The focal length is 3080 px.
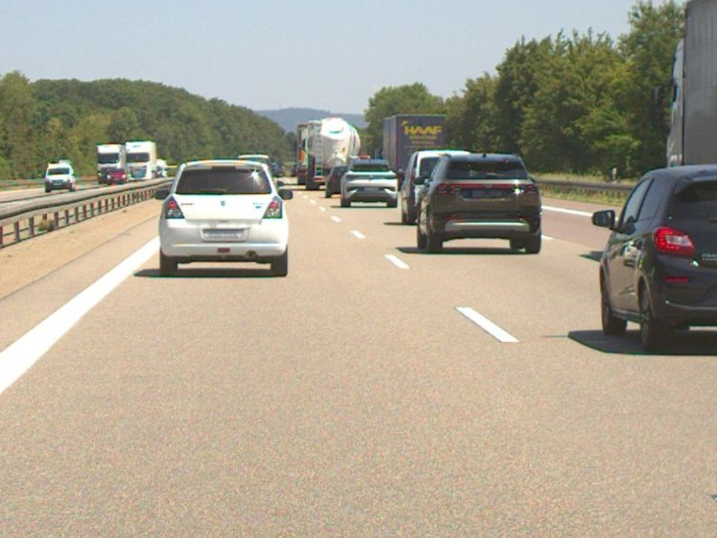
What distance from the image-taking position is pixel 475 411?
741 inches

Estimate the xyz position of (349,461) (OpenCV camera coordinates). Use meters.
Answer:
(-0.05, 0.97, 15.69)

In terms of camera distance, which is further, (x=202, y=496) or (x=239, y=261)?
(x=239, y=261)

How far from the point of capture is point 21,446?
1631 centimetres

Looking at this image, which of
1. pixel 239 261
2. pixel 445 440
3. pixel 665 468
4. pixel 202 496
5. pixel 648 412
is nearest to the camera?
pixel 202 496

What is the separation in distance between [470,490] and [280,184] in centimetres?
2515

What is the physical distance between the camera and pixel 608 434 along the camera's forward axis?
1734 cm

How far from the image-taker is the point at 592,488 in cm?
1438

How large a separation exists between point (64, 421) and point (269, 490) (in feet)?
12.2

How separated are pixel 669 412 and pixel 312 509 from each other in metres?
5.82

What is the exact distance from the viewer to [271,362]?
76.2 feet

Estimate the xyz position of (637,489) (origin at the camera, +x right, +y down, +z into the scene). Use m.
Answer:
(1.29, 1.02, 14.34)

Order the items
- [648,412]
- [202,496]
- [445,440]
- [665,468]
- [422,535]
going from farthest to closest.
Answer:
[648,412]
[445,440]
[665,468]
[202,496]
[422,535]

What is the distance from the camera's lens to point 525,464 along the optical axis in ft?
51.2

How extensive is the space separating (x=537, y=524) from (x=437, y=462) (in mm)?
2665

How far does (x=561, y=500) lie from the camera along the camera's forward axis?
13.9 meters

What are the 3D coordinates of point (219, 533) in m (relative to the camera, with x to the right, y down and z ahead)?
(-0.58, 1.08, 12.70)

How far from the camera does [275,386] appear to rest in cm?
2049

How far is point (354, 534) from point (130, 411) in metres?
6.22

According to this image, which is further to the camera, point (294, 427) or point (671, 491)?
point (294, 427)

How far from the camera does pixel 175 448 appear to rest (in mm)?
16208

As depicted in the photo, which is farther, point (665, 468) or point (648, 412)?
point (648, 412)

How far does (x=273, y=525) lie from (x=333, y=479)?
1.93m
